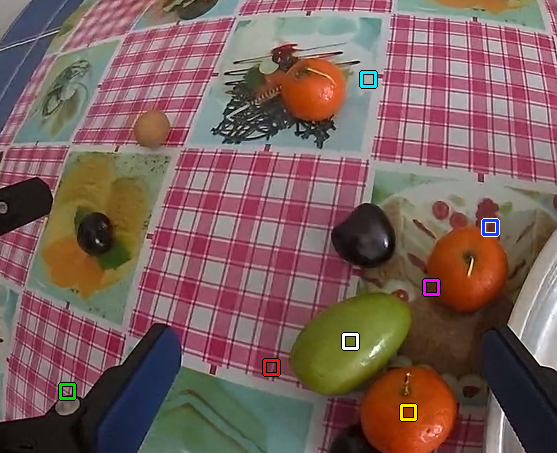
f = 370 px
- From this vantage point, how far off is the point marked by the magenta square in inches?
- 6.5 in
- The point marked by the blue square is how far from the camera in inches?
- 6.5 in
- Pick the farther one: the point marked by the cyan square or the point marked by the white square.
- The point marked by the cyan square
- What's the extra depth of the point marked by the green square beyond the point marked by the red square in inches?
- 1.1 in
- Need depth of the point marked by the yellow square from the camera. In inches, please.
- 4.8 in
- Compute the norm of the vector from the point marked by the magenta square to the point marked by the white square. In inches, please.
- 2.2 in
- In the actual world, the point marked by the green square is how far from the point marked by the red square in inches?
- 5.9 in
